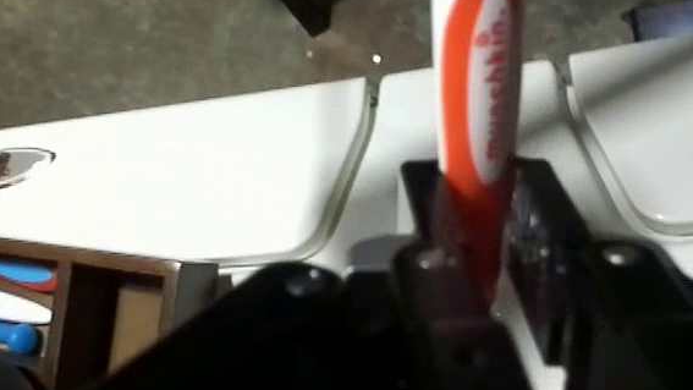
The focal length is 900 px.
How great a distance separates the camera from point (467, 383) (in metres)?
0.097

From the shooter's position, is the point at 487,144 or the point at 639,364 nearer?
the point at 639,364

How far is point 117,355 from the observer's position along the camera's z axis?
0.539 m

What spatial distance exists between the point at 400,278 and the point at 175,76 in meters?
1.562

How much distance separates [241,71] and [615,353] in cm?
151.5

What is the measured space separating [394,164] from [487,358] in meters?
0.453

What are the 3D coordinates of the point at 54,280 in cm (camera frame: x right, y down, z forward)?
(-17.9, 5.2, 54.9)

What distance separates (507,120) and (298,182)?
416 mm

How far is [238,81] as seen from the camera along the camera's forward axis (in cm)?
159.0

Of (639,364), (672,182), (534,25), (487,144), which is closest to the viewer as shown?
(639,364)

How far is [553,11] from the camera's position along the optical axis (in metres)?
1.414

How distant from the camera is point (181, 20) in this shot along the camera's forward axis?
64.81 inches

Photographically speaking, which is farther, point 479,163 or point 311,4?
point 311,4

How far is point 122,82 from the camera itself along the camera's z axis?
5.508ft

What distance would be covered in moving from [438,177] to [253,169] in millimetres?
432

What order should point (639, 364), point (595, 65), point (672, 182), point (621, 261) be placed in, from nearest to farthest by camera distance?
point (639, 364) → point (621, 261) → point (672, 182) → point (595, 65)

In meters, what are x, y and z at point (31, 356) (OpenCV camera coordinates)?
(-0.188, 0.096, 0.539)

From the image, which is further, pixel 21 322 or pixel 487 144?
pixel 21 322

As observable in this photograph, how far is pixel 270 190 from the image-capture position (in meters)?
0.571

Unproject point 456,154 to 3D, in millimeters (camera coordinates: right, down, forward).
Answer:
(19, -7, 157)

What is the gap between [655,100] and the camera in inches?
20.52

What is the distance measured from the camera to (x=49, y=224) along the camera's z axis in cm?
61.9

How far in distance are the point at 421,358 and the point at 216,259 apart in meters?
0.463
